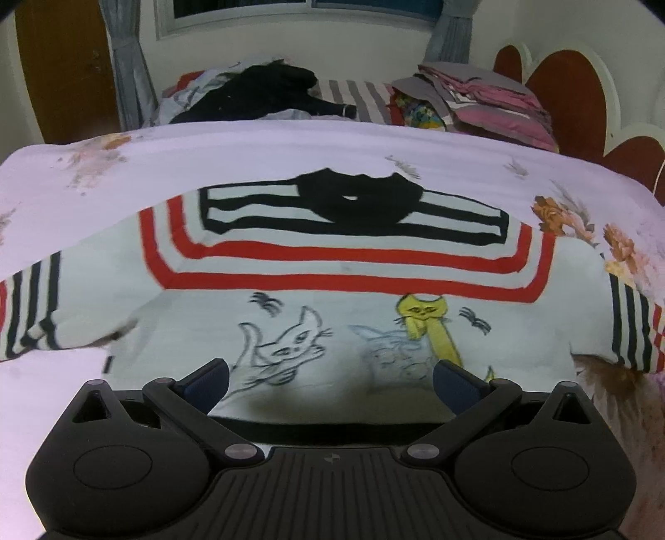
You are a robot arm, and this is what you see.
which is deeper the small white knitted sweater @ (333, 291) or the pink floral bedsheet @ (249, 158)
the pink floral bedsheet
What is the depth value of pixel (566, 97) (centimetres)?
86.8 cm
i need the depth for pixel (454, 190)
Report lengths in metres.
0.387 m
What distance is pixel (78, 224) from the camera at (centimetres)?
31.4 cm
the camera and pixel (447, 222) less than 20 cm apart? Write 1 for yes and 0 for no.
0
